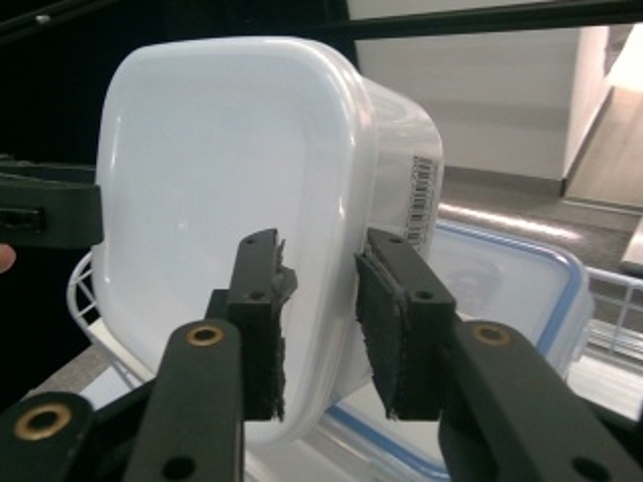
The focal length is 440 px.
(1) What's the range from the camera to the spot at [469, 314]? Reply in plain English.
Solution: The distance between the lens and the spot at [469, 314] is 18.7 centimetres.
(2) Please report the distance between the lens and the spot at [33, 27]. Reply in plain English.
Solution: From the lens, the spot at [33, 27] is about 92.7 centimetres away.
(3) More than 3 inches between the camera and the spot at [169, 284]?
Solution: Yes
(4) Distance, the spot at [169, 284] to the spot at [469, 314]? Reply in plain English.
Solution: The spot at [169, 284] and the spot at [469, 314] are 12.5 centimetres apart.
